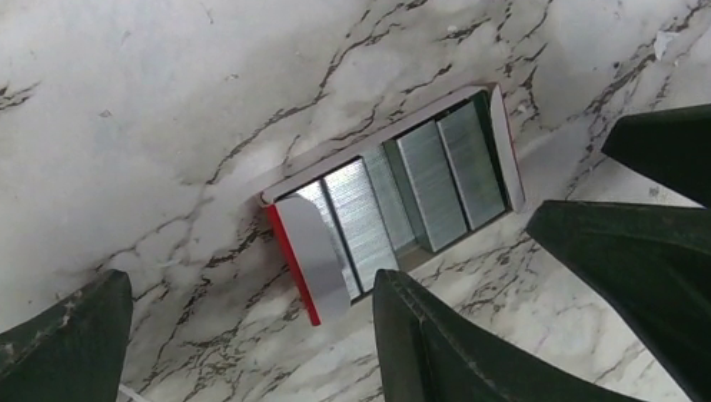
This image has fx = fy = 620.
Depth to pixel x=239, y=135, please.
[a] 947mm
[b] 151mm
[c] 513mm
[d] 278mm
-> b
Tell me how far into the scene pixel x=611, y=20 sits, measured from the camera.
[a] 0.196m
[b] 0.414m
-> a
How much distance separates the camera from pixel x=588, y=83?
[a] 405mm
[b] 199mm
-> b
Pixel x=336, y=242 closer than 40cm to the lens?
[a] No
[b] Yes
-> b
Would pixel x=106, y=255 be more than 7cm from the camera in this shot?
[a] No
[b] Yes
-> b
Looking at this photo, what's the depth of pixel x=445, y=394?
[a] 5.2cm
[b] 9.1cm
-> b
